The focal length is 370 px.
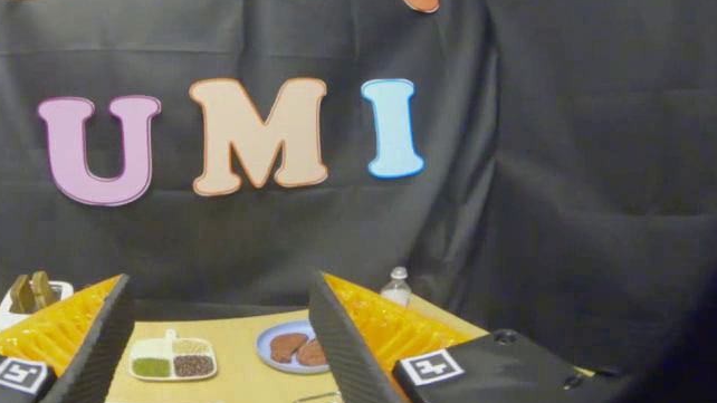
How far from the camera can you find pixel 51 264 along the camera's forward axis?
691 millimetres

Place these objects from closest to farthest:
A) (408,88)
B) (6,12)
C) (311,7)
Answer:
1. (6,12)
2. (311,7)
3. (408,88)

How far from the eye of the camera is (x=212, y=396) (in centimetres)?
53.3

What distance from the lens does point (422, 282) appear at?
4.105 feet

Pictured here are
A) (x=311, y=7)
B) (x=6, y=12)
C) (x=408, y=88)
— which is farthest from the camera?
(x=408, y=88)

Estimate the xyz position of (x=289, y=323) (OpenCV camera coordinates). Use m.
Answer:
(-0.136, 0.329, 0.810)

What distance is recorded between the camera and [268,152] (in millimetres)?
934

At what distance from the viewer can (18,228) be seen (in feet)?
2.037

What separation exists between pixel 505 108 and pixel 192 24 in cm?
108.9

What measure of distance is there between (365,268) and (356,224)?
0.161 meters

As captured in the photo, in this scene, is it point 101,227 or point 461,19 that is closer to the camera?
point 101,227

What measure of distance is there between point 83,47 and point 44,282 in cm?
65.5

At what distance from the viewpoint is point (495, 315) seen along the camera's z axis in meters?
1.260

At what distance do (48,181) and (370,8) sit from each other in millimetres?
1116

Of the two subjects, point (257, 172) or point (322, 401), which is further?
point (257, 172)

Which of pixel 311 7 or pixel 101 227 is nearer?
pixel 101 227

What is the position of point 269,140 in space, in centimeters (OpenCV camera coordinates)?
(-23.1, -18.5, 92.9)

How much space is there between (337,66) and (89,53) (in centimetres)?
69.0

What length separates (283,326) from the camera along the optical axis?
0.798m

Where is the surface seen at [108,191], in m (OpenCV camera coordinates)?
(-0.598, -0.009, 0.744)

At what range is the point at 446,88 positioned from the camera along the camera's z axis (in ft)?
3.884

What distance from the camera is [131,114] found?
72.7 cm

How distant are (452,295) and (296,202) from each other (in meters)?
0.753
